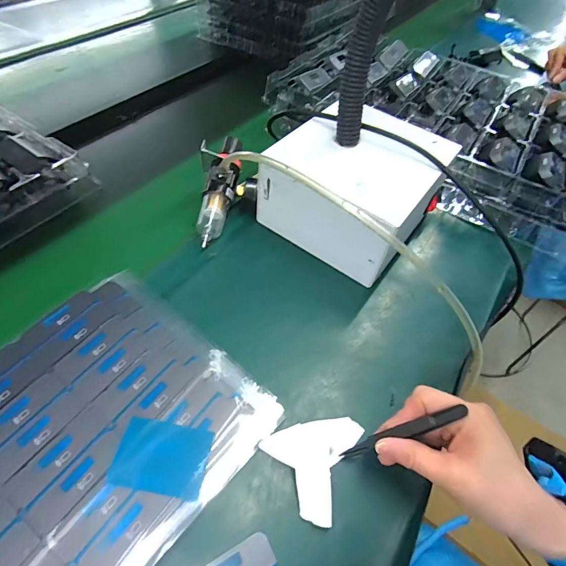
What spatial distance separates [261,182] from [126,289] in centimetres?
19.2

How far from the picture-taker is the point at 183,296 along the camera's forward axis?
38.3cm

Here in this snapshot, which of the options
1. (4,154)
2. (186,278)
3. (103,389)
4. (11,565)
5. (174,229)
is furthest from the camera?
(174,229)

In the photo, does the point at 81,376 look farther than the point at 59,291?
No

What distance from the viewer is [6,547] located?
0.805ft

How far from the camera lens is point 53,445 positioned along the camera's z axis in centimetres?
28.5

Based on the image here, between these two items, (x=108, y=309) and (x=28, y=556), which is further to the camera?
(x=108, y=309)

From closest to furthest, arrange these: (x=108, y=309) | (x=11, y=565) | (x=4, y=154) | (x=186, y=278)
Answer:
(x=11, y=565) → (x=108, y=309) → (x=186, y=278) → (x=4, y=154)

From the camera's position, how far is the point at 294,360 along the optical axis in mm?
371

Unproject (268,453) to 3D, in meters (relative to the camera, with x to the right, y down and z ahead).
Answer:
(-0.012, 0.143, 0.303)

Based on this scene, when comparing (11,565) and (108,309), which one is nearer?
(11,565)

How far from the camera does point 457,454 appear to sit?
0.834 feet

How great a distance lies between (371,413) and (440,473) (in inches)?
3.58

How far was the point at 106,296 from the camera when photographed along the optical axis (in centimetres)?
36.9

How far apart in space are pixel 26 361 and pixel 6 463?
0.276 ft

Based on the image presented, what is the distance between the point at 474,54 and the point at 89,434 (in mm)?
1084

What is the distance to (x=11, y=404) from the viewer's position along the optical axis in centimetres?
30.0

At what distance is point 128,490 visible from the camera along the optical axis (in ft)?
0.88

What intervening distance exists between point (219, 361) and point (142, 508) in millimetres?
126

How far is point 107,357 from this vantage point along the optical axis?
12.99 inches

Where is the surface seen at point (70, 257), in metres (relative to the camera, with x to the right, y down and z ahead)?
(-0.285, -0.034, 0.485)

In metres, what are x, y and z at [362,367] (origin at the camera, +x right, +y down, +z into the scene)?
(0.081, 0.086, 0.370)

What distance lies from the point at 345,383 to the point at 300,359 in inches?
2.02
